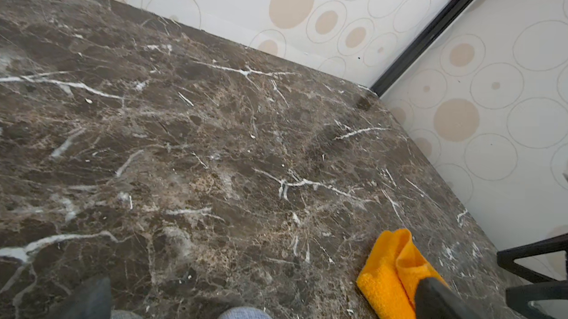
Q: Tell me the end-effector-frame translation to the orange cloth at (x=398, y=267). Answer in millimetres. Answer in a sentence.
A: In gripper coordinates, the offset from the fingertips to the orange cloth at (x=398, y=267) is 158 millimeters to the right, 209 millimeters down and 179 millimeters forward.
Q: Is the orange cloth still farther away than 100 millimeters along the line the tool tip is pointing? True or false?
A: True
